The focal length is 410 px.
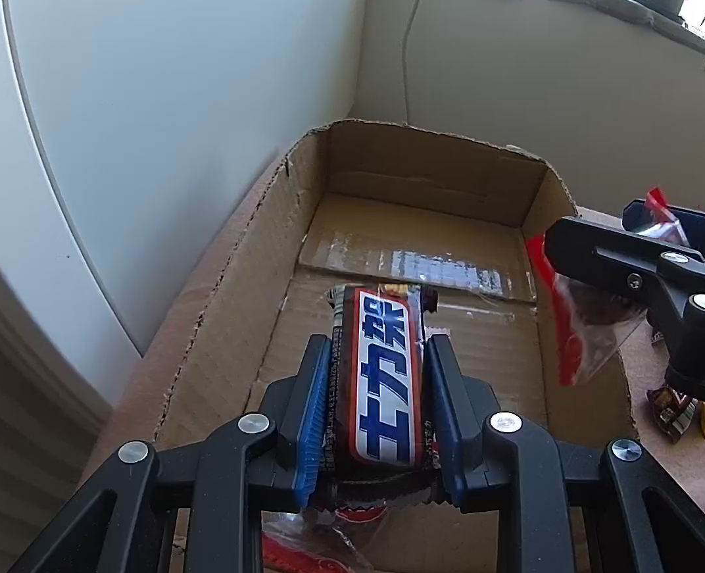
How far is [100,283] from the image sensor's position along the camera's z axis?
16.7 centimetres

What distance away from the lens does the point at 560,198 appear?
0.750 ft

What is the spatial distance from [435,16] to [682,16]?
0.49 m

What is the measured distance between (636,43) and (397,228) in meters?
0.60

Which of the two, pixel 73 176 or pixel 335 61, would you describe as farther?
pixel 335 61

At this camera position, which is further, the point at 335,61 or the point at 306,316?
the point at 335,61

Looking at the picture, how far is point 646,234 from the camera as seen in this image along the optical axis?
0.10m

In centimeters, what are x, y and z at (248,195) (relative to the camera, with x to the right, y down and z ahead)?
(-8.4, -7.2, 31.5)

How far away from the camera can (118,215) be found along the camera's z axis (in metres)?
0.17

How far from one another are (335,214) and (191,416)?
18.2 cm

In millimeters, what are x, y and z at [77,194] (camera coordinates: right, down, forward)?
(-115, -34, 137)

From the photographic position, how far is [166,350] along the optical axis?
0.21 metres

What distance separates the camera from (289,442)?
0.253ft

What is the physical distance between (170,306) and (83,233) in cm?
9.6

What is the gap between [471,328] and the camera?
230 millimetres

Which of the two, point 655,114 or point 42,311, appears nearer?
point 42,311

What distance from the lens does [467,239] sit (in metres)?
0.28
